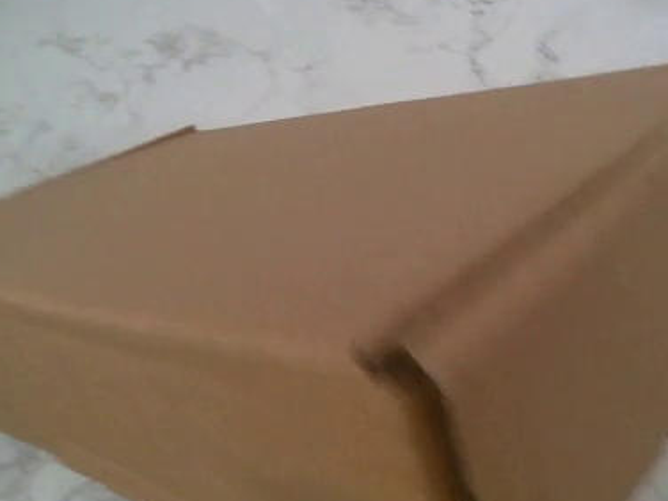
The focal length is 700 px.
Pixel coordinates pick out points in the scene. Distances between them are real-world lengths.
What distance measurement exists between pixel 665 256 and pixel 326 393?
69 millimetres

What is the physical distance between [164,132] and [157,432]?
0.350 meters

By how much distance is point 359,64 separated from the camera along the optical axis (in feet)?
1.291

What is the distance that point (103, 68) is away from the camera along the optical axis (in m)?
0.541

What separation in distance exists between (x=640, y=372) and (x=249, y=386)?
0.066 metres

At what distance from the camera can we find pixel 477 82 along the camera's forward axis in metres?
0.342

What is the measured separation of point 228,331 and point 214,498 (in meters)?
0.046

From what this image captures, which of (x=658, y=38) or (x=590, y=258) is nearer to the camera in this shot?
(x=590, y=258)

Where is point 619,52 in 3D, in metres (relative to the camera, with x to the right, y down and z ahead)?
(0.126, -0.088, 0.306)

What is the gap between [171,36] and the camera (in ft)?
1.683

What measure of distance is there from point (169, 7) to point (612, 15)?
0.331 metres

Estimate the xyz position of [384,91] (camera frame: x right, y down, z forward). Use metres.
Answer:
(0.027, -0.082, 0.373)

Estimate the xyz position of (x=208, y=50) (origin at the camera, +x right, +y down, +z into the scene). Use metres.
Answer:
(-0.080, -0.129, 0.480)

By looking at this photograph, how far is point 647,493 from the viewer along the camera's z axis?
21.2cm

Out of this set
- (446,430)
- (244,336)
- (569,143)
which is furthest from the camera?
(569,143)

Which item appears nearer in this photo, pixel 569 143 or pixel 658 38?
pixel 569 143

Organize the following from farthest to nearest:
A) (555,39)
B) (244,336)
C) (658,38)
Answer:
(555,39) → (658,38) → (244,336)

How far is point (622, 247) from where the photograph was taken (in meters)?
0.106

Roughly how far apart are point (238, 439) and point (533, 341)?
0.050 meters

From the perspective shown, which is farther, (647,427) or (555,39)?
(555,39)

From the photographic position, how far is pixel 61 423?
17.8 centimetres

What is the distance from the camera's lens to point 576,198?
111 mm

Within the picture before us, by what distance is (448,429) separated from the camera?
78 mm
